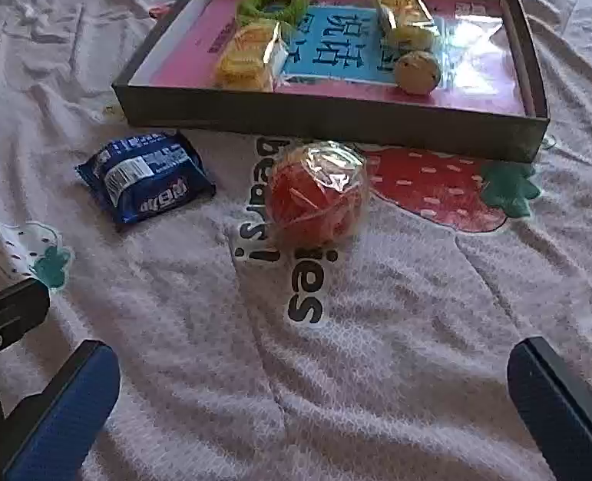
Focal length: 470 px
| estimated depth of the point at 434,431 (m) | 0.181 |
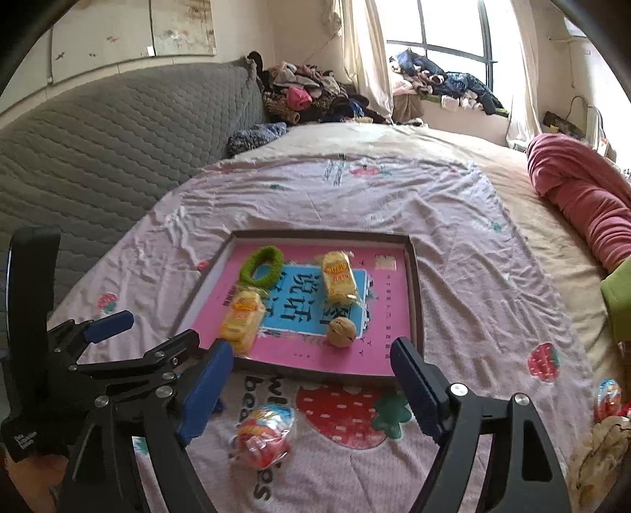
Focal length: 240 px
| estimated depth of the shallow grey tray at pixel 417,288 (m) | 0.284 |
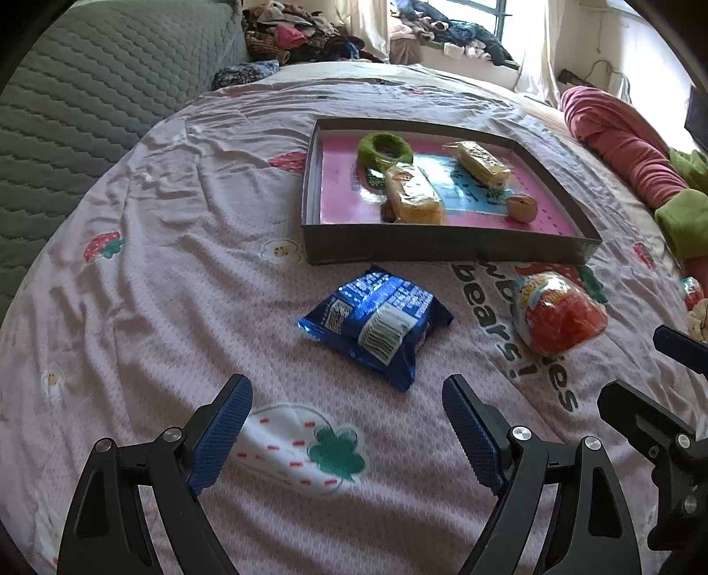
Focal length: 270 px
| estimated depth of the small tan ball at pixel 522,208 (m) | 0.220 |
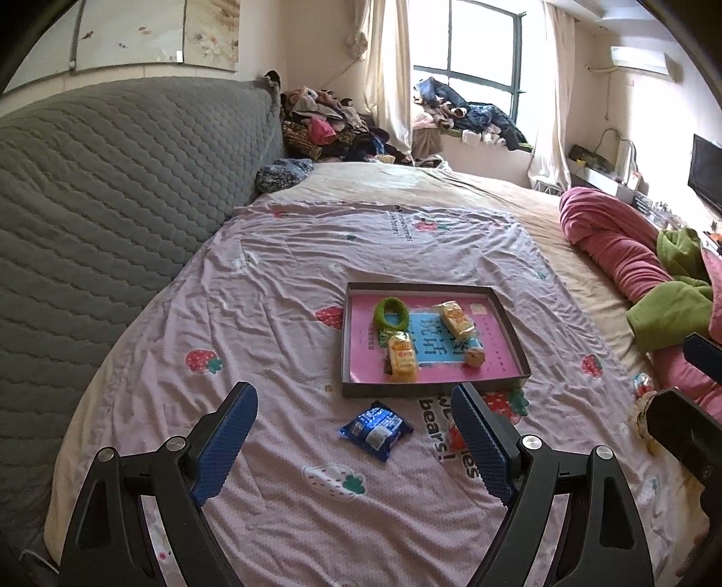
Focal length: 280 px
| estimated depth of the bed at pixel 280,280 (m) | 0.582 |
